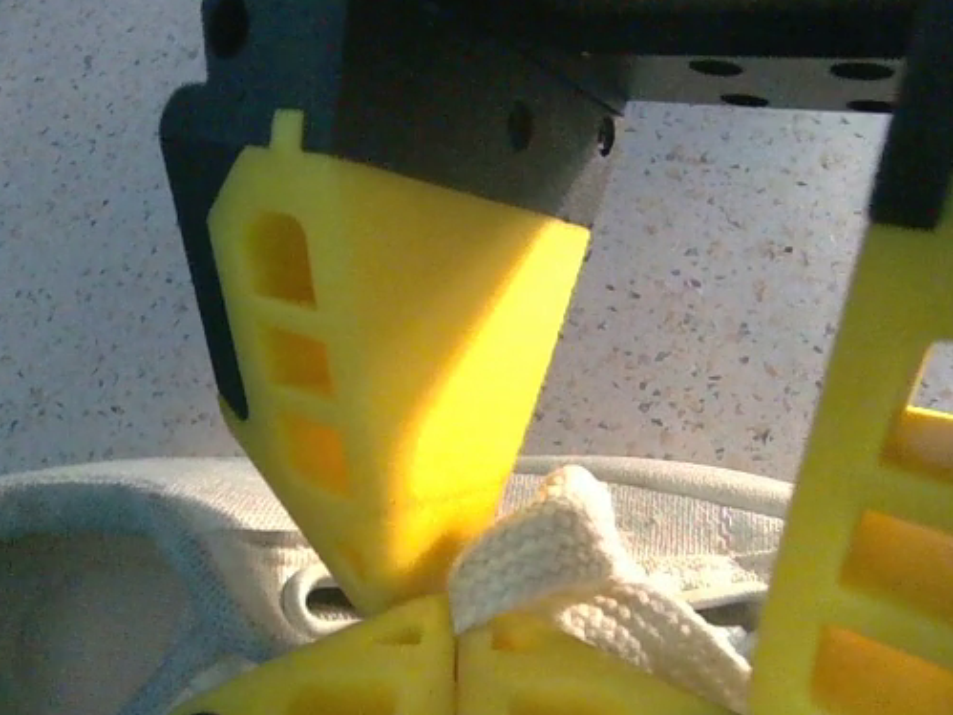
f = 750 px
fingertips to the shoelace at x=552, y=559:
2.2 centimetres.
